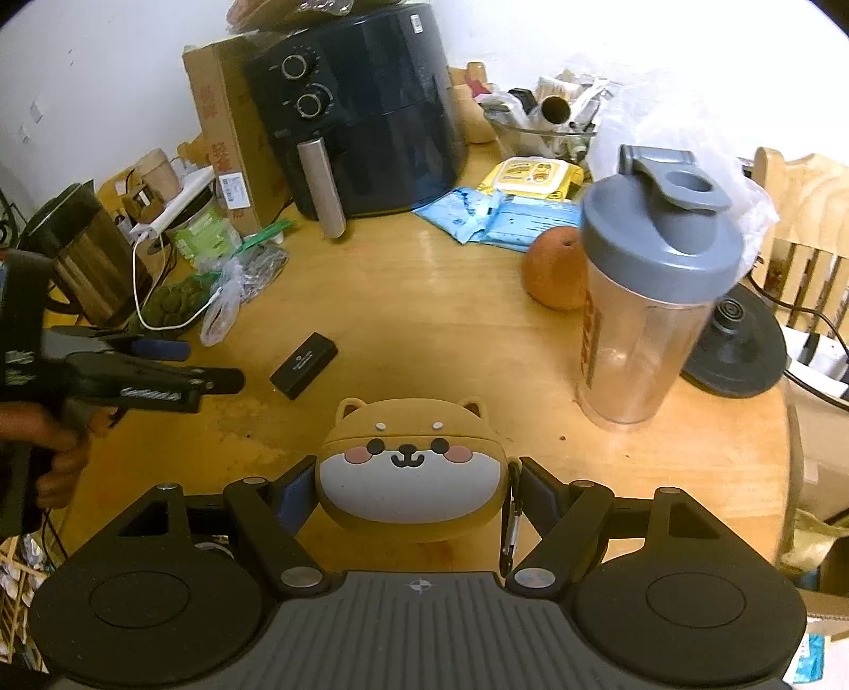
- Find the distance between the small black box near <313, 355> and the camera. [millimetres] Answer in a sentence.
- The estimated depth of the small black box near <313, 355> from the camera is 375 millimetres.
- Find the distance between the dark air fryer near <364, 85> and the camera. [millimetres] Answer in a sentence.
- The estimated depth of the dark air fryer near <364, 85> from the camera is 373 millimetres.
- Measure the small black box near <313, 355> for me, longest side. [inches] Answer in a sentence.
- The real-world length of the small black box near <313, 355> comes to approximately 2.7 inches.
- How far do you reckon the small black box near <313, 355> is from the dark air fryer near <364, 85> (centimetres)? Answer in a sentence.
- Going straight from the small black box near <313, 355> to the dark air fryer near <364, 85> covers 31.8 centimetres.
